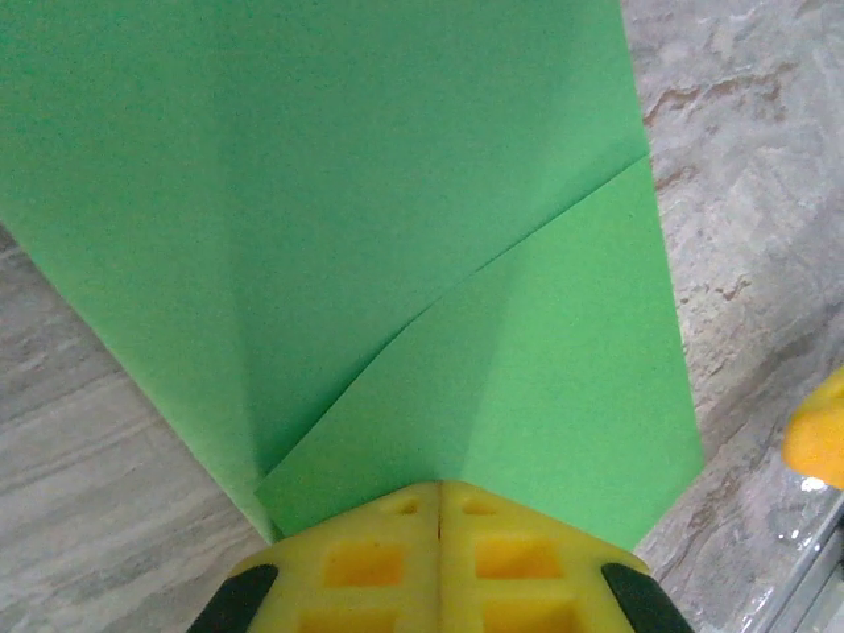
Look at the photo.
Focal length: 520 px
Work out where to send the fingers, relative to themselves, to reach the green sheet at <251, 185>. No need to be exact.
Left by 0.02 m, then up by 0.06 m, then back by 0.00 m.
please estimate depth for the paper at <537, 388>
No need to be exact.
0.10 m.
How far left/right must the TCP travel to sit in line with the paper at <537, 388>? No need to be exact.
Right by 0.02 m.
